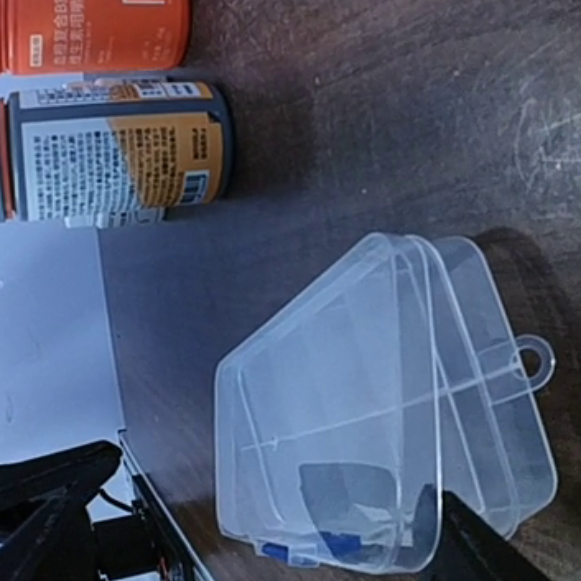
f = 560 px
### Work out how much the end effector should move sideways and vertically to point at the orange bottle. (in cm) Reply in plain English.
Lining up the fingers on the orange bottle means moving them 8.7 cm to the left and 8.1 cm up.

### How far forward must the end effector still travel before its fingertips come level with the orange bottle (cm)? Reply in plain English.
Along the tool axis, the orange bottle sits beyond the tool tip by 18.5 cm.

